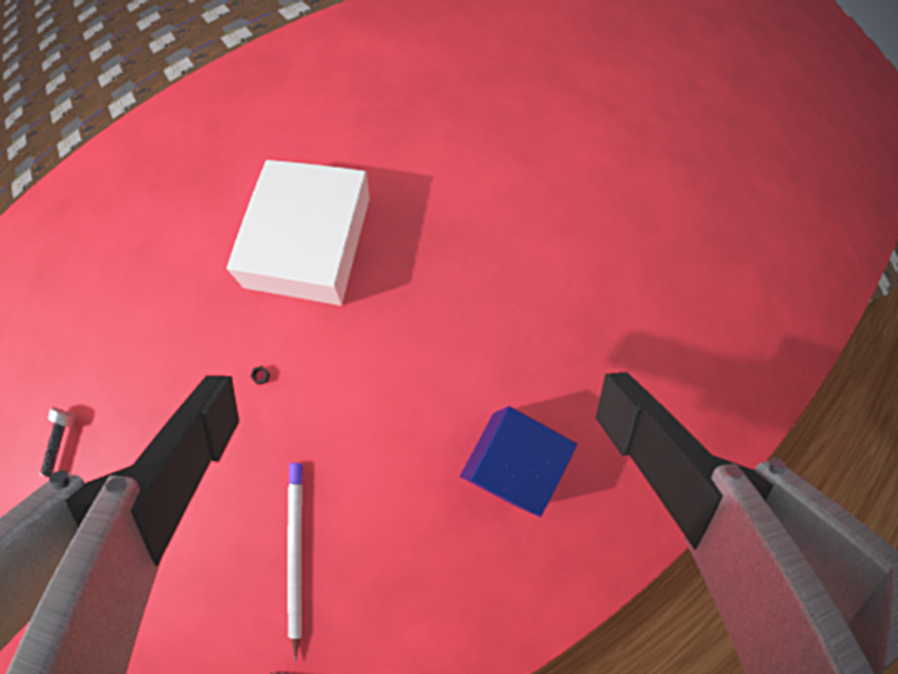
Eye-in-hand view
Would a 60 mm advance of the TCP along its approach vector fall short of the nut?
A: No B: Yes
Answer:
B
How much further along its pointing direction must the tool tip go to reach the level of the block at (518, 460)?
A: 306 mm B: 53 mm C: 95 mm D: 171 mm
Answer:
B
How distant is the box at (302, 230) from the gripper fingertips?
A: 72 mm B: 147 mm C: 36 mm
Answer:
B
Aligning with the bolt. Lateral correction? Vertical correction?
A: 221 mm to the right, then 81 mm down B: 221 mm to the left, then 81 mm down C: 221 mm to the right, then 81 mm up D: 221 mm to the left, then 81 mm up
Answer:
B
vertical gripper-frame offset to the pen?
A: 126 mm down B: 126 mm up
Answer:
A
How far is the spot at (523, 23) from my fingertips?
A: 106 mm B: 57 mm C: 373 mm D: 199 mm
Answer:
C
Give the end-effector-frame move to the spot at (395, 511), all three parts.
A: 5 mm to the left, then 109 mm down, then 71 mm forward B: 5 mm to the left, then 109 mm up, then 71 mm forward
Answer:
A
